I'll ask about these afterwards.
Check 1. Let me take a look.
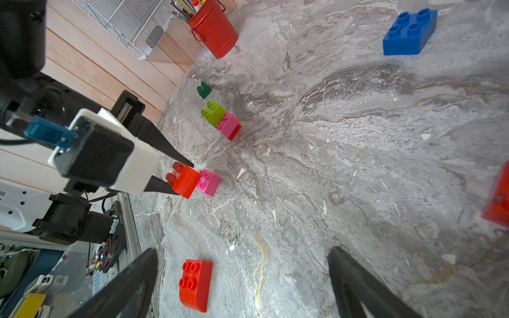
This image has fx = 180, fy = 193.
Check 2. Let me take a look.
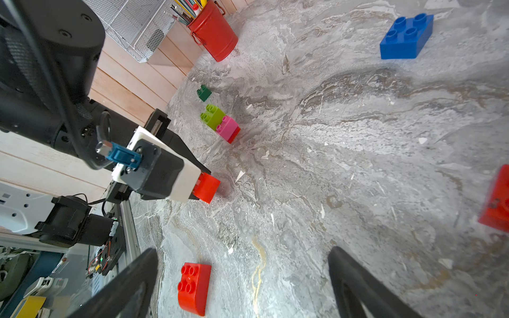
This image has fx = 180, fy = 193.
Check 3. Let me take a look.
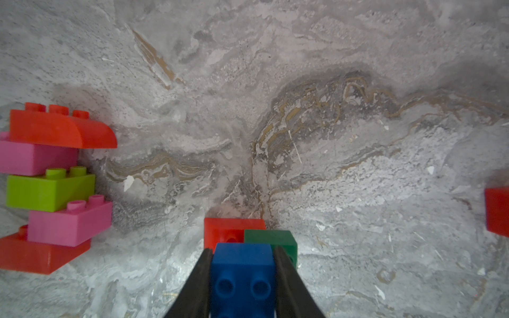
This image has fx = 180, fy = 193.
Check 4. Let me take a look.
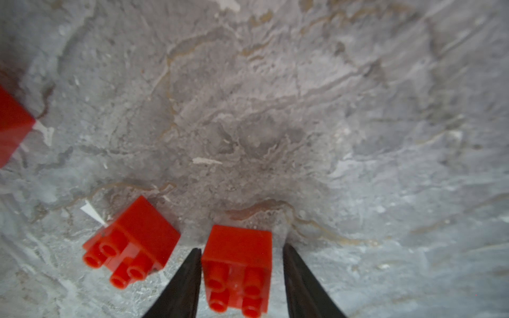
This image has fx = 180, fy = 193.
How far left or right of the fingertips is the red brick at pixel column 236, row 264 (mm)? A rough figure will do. 4 mm left
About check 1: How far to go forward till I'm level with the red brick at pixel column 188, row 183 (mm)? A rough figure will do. 113 mm
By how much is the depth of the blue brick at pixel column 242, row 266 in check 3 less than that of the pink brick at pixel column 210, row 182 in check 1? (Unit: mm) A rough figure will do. 203 mm
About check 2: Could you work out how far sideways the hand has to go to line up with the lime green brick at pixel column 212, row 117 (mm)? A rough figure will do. 54 mm left
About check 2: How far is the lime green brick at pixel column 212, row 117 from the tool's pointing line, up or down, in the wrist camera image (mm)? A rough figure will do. 13 mm up
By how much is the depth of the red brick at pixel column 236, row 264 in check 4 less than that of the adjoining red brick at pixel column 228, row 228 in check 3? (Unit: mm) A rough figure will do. 49 mm
